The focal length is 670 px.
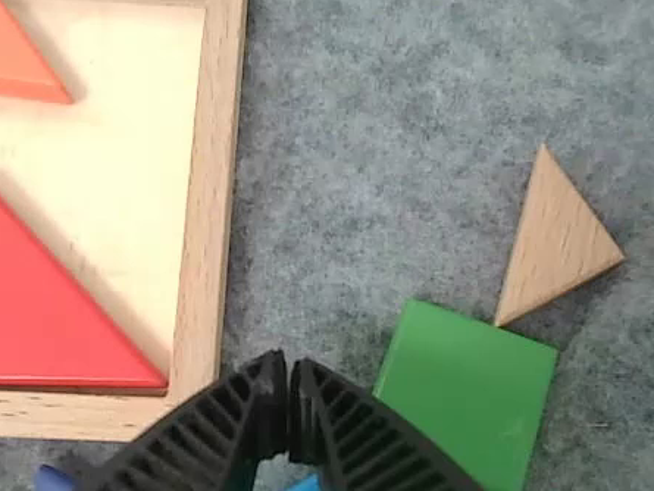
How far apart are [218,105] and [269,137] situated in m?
0.02

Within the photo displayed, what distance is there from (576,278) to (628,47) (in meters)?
0.07

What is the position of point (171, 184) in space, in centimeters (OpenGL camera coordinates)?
(-3.9, 1.5, -16.5)

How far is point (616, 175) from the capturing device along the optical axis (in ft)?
0.57

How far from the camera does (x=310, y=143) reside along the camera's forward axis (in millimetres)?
174

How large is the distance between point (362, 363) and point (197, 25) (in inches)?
3.87

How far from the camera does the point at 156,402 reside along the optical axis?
14.5 cm

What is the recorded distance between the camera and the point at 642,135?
0.18 meters

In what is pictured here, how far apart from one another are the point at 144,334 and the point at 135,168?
0.04 metres

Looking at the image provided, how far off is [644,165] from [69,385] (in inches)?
5.90

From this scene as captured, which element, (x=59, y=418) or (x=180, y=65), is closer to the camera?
(x=59, y=418)

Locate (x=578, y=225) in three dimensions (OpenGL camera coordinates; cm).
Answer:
(6.1, 0.5, -16.3)

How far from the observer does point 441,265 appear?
166mm

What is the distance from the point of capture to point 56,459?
0.15 meters

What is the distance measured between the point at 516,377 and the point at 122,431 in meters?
0.09

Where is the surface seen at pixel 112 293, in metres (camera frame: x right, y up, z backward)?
(-0.051, -0.011, -0.157)

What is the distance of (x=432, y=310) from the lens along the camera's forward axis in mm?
152

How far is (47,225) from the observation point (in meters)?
0.16

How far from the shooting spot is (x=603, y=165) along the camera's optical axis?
0.17 metres

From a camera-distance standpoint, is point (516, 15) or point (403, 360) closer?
point (403, 360)

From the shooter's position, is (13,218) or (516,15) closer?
(13,218)
